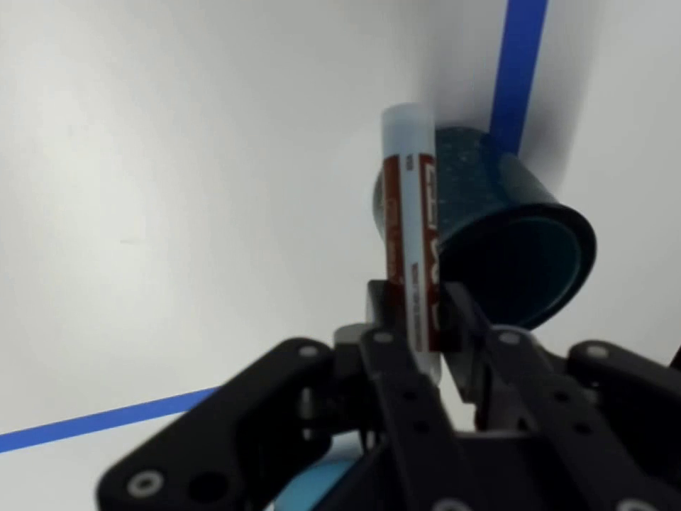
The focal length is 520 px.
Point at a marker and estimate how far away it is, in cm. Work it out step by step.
Position in the image: (408, 125)
Edge pixels: (386, 244), (437, 243)
Apparent span = √((437 - 386)² + (244 - 243)²) = 51 px
True span ≈ 1.6 cm
Distance from the camera = focal length × true span / apparent span = 520 × 1.6 / 51 = 16.3 cm
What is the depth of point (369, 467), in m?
0.089
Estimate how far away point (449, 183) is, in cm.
27.2
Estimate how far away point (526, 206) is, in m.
0.246
